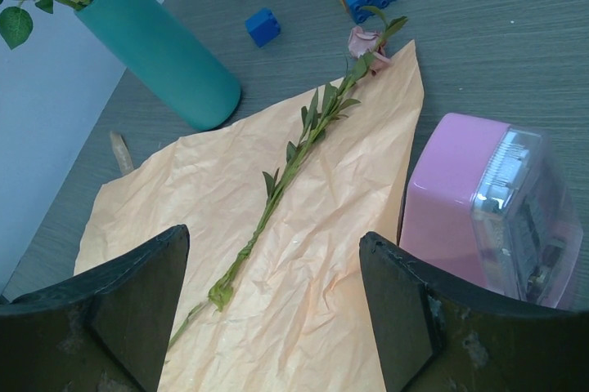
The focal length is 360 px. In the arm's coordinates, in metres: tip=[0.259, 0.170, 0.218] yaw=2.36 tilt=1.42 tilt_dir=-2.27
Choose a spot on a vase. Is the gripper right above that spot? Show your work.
Vase: pixel (155, 46)
Going straight down, the gripper lands at: (393, 318)
Offset right in the picture ≈ -0.189 m
Offset up in the picture ≈ 0.297 m
Picture right, in the arm's axes = (cos(yaw), sin(yaw)) = (cos(2.36), sin(2.36)) = (-0.710, 0.704)
Picture up, in the arm's axes = (-sin(yaw), cos(yaw)) = (-0.704, -0.710)
Move = offset right * picture right + offset up * picture up = -0.189 * (-0.710, 0.704) + 0.297 * (-0.704, -0.710) = (-0.075, -0.344) m
Target = tip + move = (0.259, 0.170) + (-0.075, -0.344) = (0.184, -0.174) m
Distance to move = sqrt((-0.075)^2 + (-0.344)^2) = 0.352 m
Lined up (within 0.02 m)? 0.352 >= 0.02, so no
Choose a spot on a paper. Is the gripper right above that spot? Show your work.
Paper: pixel (288, 342)
Going straight down, the gripper lands at: (393, 318)
Offset right in the picture ≈ -0.101 m
Offset up in the picture ≈ -0.013 m
Picture right, in the arm's axes = (cos(yaw), sin(yaw)) = (cos(2.36), sin(2.36)) = (-0.710, 0.704)
Picture up, in the arm's axes = (-sin(yaw), cos(yaw)) = (-0.704, -0.710)
Move = offset right * picture right + offset up * picture up = -0.101 * (-0.710, 0.704) + (-0.013) * (-0.704, -0.710) = (0.081, -0.062) m
Target = tip + move = (0.259, 0.170) + (0.081, -0.062) = (0.340, 0.108) m
Distance to move = sqrt(0.081^2 + (-0.062)^2) = 0.102 m
Lined up (within 0.02 m)? 0.102 >= 0.02, so no
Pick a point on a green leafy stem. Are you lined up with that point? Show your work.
Green leafy stem: pixel (316, 120)
Going straight down, the gripper lands at: (393, 318)
Offset right in the picture ≈ -0.047 m
Offset up in the picture ≈ 0.220 m
Picture right, in the arm's axes = (cos(yaw), sin(yaw)) = (cos(2.36), sin(2.36)) = (-0.710, 0.704)
Picture up, in the arm's axes = (-sin(yaw), cos(yaw)) = (-0.704, -0.710)
Move = offset right * picture right + offset up * picture up = -0.047 * (-0.710, 0.704) + 0.220 * (-0.704, -0.710) = (-0.122, -0.189) m
Target = tip + move = (0.259, 0.170) + (-0.122, -0.189) = (0.137, -0.019) m
Distance to move = sqrt((-0.122)^2 + (-0.189)^2) = 0.225 m
Lined up (within 0.02 m)? 0.225 >= 0.02, so no
